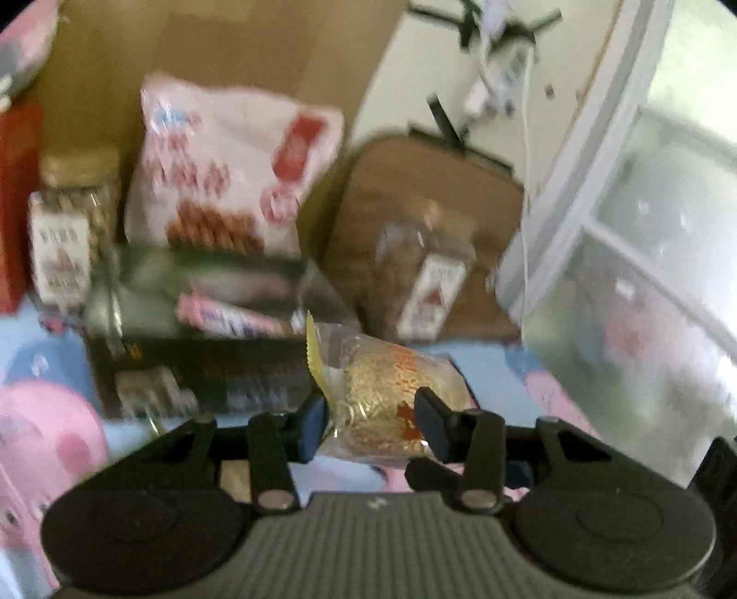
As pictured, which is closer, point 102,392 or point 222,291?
point 102,392

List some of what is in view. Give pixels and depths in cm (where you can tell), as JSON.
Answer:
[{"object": "open dark box", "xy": [203, 364], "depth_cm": 19.7}, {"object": "clear snack packet", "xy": [392, 396]}, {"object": "pink pack", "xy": [231, 318], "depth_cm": 29.4}]

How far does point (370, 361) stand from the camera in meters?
0.172

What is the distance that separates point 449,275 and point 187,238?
27.6 centimetres

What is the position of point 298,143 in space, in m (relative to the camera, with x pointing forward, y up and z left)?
(0.337, 0.191, 0.087)

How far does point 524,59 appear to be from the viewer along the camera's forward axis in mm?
343

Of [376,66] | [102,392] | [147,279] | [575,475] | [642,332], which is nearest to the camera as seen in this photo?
[575,475]

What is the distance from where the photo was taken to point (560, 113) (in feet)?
1.597

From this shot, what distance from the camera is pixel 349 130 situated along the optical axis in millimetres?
380

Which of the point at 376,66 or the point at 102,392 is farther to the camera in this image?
the point at 376,66

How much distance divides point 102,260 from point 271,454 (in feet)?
0.960

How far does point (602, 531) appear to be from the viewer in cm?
4.3

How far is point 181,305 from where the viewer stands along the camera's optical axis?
27.2 cm

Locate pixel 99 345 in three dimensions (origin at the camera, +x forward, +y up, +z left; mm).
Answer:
(151, -17, 162)

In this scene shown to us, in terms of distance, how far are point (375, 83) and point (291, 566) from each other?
0.449 metres

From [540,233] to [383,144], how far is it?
365 millimetres

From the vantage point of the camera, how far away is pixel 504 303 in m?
0.664

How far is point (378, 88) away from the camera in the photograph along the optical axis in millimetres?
358
